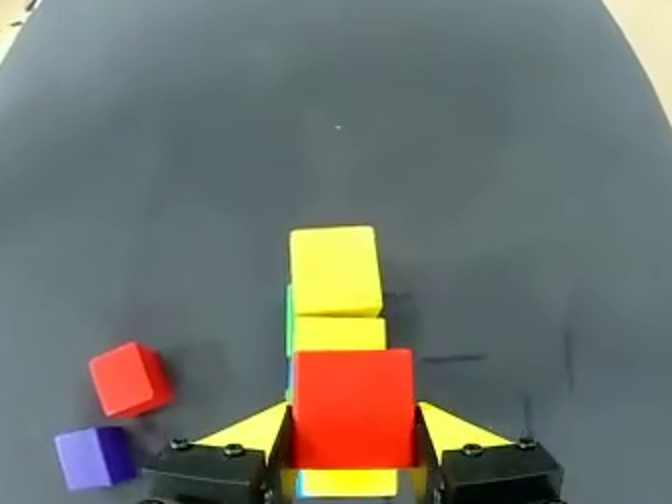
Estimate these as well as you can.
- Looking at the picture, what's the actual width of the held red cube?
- 1.2 inches
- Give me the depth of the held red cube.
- 4.0 inches
